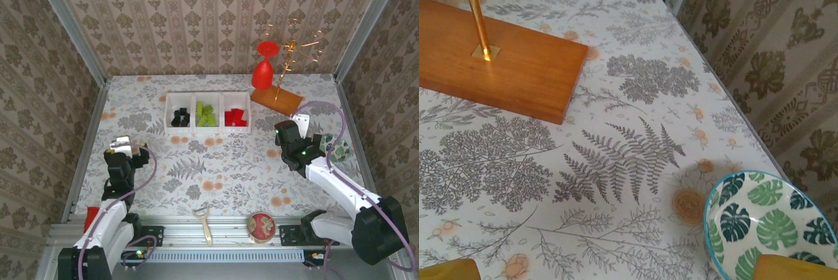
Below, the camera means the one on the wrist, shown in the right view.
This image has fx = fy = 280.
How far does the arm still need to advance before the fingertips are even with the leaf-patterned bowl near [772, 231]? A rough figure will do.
~144 millimetres

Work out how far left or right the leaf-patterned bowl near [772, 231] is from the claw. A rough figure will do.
right 154 millimetres

